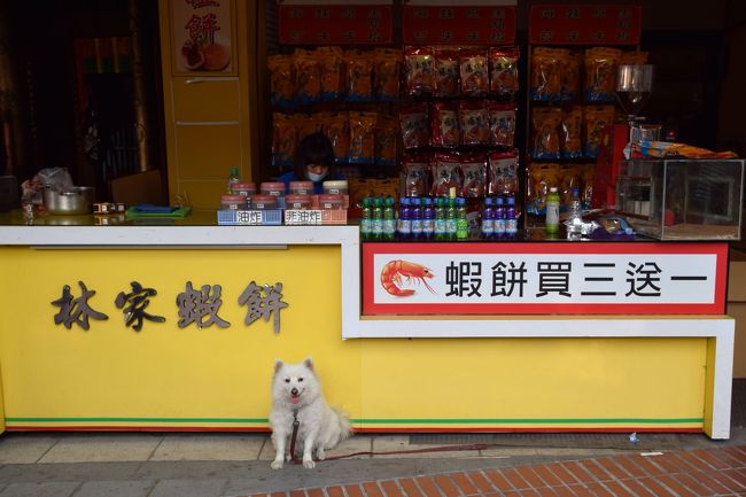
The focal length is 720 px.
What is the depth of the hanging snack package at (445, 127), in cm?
632.0
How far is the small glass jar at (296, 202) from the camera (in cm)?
393.6
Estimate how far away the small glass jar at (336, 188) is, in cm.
418.4
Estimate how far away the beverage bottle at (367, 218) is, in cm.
403.1
